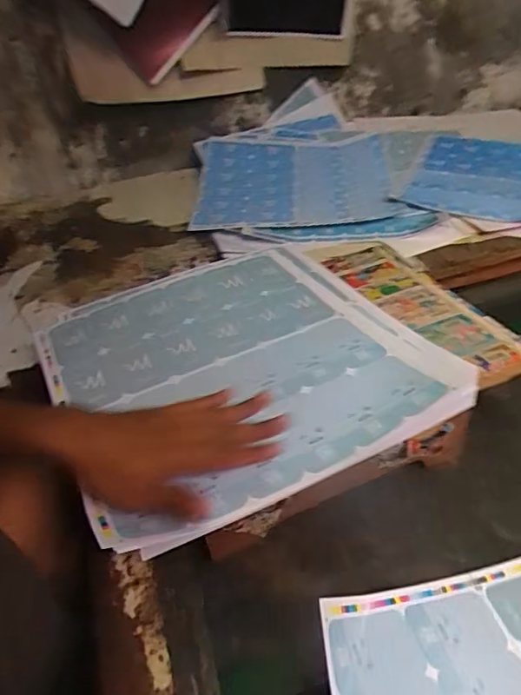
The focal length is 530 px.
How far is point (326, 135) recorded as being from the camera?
4.133ft

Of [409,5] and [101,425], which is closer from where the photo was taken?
[101,425]

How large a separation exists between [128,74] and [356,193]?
0.553 meters

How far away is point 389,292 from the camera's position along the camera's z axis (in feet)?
2.505

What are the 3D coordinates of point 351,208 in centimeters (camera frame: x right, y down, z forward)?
(17.1, -26.3, 100.6)

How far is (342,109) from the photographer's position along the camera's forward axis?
1.299m

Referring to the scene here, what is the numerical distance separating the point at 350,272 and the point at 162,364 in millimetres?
345

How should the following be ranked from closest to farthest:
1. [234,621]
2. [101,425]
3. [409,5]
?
[101,425]
[234,621]
[409,5]

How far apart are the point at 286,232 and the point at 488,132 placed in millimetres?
772

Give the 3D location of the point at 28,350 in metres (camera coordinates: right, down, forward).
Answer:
(-0.334, 0.004, 0.766)

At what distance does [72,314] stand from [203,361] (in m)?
0.237

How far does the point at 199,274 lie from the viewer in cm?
77.1

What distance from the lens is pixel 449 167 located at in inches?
44.85

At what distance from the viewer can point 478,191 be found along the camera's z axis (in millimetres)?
1042

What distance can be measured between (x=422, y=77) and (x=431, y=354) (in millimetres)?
1052

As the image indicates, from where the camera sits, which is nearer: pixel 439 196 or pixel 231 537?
pixel 231 537

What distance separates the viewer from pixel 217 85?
1202mm

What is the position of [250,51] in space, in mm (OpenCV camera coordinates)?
(-22, -657, 1185)

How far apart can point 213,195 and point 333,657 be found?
0.912 m

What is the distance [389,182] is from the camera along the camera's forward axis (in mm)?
1068

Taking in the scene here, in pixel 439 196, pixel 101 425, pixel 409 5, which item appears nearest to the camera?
pixel 101 425

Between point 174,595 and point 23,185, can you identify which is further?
point 23,185

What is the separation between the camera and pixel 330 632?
43.4cm
